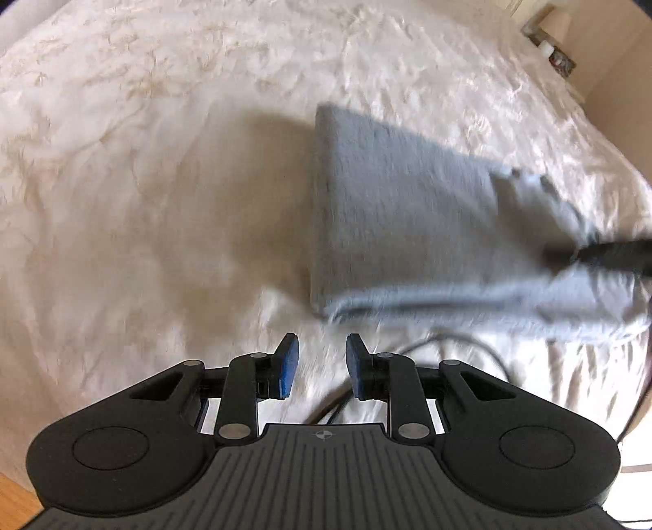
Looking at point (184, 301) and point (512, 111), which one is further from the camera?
point (512, 111)

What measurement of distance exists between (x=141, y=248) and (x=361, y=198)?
0.461 feet

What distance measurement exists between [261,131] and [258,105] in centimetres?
3.6

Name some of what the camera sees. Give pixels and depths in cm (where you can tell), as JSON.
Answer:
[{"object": "cream bedspread", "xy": [163, 163], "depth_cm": 19.1}, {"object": "grey pants", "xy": [408, 212], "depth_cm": 17.1}, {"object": "dark cable", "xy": [450, 336]}]

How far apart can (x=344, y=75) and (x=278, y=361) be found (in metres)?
0.319

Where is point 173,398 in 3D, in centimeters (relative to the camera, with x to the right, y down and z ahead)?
(-4.1, 3.3, 6.8)

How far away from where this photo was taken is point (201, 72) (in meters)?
0.236

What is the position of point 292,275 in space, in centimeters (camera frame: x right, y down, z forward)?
(-2.2, 0.1, 18.8)

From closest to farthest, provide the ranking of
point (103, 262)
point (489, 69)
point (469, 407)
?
point (469, 407) < point (103, 262) < point (489, 69)

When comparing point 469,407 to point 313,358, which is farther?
point 313,358

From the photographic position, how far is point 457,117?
32.3 cm

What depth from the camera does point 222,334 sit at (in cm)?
16.3

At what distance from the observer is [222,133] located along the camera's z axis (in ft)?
0.704

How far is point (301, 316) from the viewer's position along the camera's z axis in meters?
0.179

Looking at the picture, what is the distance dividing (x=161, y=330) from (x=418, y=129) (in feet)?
0.981

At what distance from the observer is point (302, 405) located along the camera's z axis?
160 millimetres

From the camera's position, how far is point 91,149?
0.578 ft

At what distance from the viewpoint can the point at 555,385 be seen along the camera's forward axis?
0.716 ft
